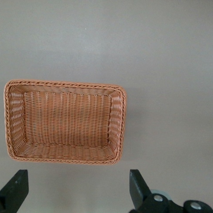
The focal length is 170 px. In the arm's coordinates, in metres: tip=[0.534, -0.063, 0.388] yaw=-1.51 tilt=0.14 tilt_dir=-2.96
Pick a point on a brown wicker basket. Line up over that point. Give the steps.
Brown wicker basket: pixel (62, 83)
Where the gripper would land: (84, 101)
Error right in the picture ~ -0.058 m
Error up in the picture ~ 0.061 m
Picture right, in the arm's axes = (cos(yaw), sin(yaw)) = (cos(-1.51), sin(-1.51)) = (0.061, -0.998)
Picture up, in the arm's axes = (-sin(yaw), cos(yaw)) = (0.998, 0.061)
Move = error right * picture right + error up * picture up = -0.058 * (0.061, -0.998) + 0.061 * (0.998, 0.061) = (0.057, 0.062) m
New position = tip + move = (0.534, -0.063) + (0.057, 0.062) = (0.591, -0.001) m
Length of the move = sqrt(0.057**2 + 0.062**2) = 0.084 m
Lined up before moving (within 0.02 m)? 0.084 >= 0.02, so no
